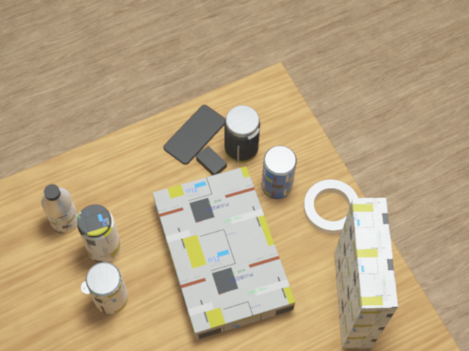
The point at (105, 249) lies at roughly 1.59 metres from the camera.
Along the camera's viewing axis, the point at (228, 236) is 1.63 metres out.
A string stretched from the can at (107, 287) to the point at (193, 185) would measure 0.29 metres.
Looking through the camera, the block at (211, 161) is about 1.74 metres away.
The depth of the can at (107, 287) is 1.51 metres.
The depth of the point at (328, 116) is 2.65 metres.
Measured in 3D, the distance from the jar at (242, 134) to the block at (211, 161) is 0.12 metres.
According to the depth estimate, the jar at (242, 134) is 1.65 metres from the camera.
